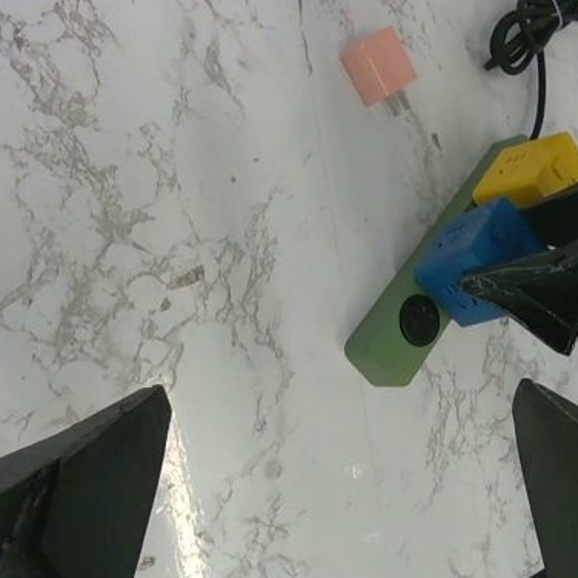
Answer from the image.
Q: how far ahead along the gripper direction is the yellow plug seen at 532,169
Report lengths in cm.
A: 27.6 cm
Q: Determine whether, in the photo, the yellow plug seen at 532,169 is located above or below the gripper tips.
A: above
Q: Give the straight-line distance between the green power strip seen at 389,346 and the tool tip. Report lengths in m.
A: 0.265 m
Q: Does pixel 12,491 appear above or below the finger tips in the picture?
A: below
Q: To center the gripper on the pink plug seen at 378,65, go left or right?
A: right
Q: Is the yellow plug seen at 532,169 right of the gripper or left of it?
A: right
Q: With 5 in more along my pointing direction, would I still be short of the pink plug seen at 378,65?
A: yes
